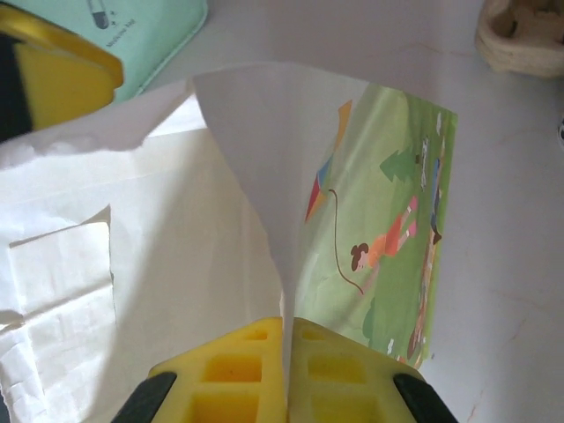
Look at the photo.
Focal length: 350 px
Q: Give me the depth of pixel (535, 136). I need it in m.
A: 0.339 metres
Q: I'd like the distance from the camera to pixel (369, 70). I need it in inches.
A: 16.7 inches
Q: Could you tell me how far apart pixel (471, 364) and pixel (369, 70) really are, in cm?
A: 33.7 centimetres
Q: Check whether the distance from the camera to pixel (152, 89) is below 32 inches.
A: yes
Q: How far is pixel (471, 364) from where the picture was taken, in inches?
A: 12.2 inches
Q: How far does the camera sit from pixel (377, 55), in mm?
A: 426 millimetres
